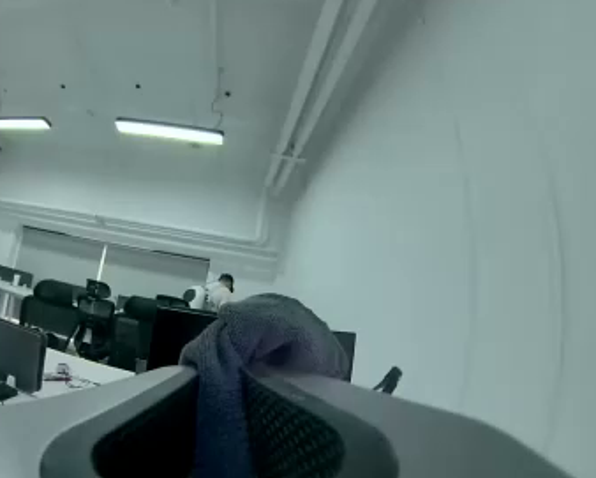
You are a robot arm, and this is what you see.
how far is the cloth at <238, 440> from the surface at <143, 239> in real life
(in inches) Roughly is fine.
roughly 157 in
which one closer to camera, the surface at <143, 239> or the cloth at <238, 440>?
The cloth at <238, 440>, by the look of it.
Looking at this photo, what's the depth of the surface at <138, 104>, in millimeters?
Looks like 2586 mm.
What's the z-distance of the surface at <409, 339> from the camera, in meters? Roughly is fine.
That's 1.11 m.
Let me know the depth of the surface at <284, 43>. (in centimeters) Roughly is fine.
It's about 201 cm away.
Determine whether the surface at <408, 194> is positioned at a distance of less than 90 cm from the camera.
no
